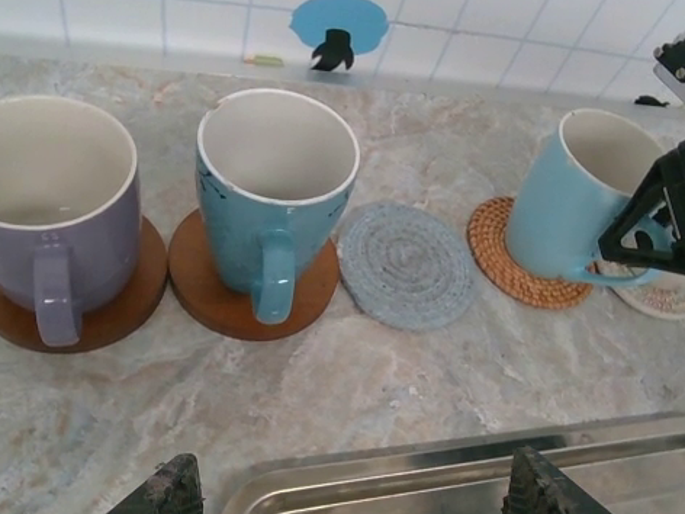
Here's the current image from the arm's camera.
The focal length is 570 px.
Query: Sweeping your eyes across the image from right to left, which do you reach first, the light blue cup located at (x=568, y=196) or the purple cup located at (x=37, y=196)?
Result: The light blue cup.
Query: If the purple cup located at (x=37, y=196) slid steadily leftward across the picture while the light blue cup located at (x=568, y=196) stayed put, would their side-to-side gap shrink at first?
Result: No.
